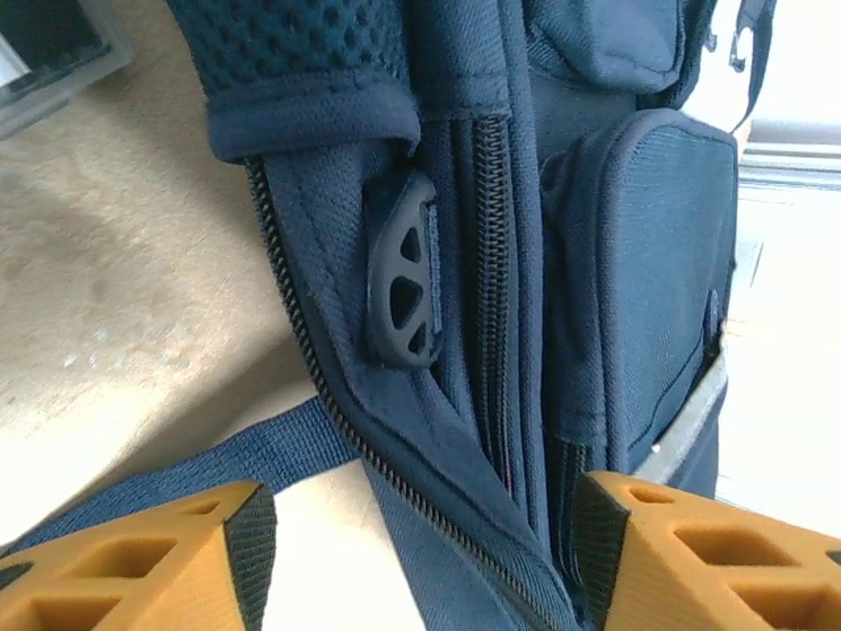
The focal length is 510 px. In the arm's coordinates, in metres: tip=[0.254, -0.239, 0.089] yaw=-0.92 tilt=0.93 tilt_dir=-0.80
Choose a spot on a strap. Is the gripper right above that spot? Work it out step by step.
Strap: at (197, 467)
Where the gripper would land: (399, 488)
Error right in the image ≈ -0.009 m
Error up in the image ≈ -0.017 m, ignoring height (the point only appears above the landing spot because of the viewpoint)
Image right, in the arm's axes = (cos(yaw), sin(yaw)) = (cos(-0.92), sin(-0.92)) = (0.606, -0.796)
Image up, in the arm's axes = (-sin(yaw), cos(yaw)) = (0.796, 0.606)
Move = error right · image right + error up · image up = -0.009 · (0.606, -0.796) + (-0.017) · (0.796, 0.606) = (-0.019, -0.003) m
Goal = tip + move = (0.254, -0.239) + (-0.019, -0.003) = (0.235, -0.242) m
Distance to move = √((-0.019)² + (-0.003)²) = 0.019 m
Lined up (within 0.02 m)? 0.019 < 0.02, so yes
